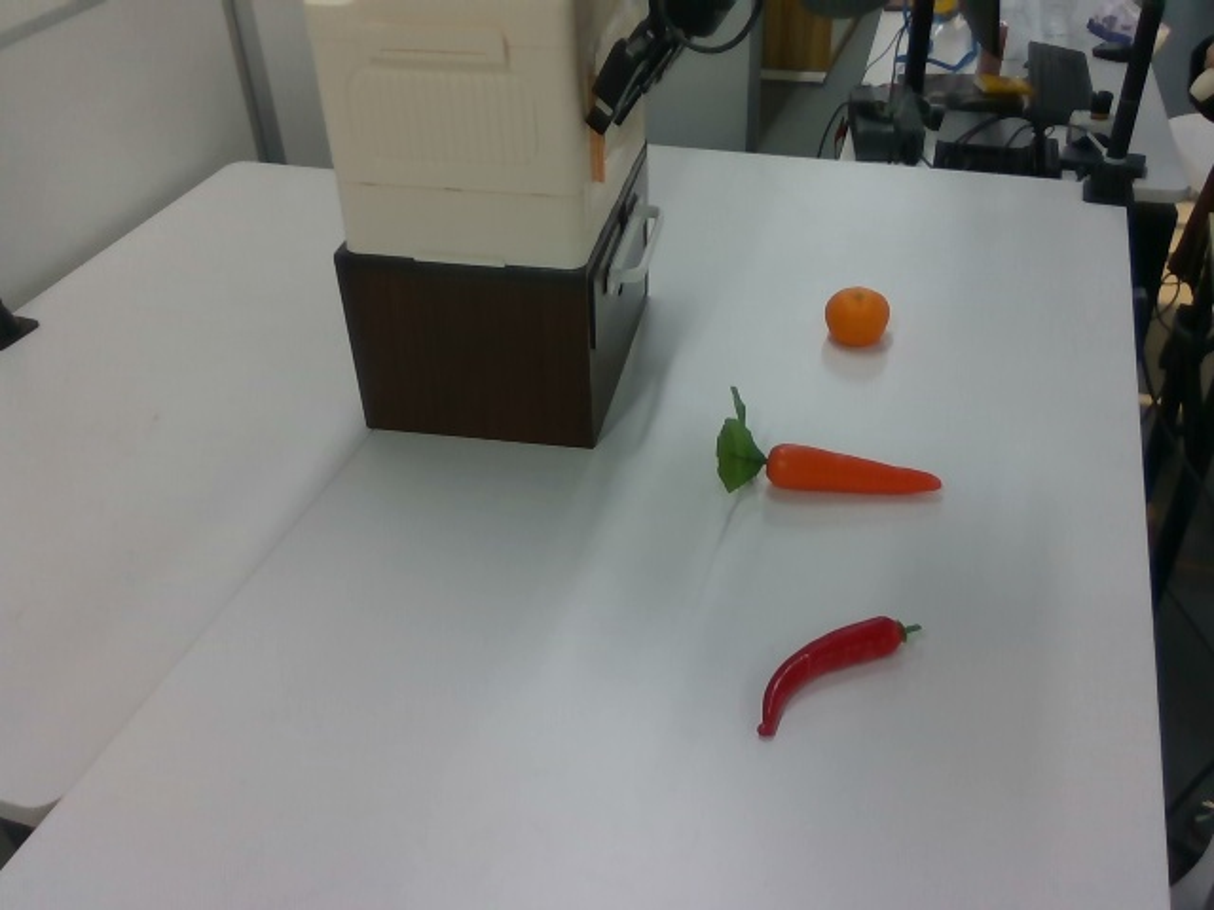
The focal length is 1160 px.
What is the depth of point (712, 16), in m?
0.97
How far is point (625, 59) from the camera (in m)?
0.97
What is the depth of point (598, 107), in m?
1.04
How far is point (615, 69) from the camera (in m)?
0.98
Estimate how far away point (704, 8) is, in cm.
96.0
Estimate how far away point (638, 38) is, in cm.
97.8
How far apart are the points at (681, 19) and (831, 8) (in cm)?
16.5
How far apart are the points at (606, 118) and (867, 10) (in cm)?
28.3
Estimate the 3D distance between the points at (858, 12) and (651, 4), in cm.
20.2
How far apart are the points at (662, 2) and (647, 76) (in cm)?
6.8
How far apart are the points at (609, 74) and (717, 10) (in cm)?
10.4
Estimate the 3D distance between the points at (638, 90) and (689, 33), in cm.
10.8
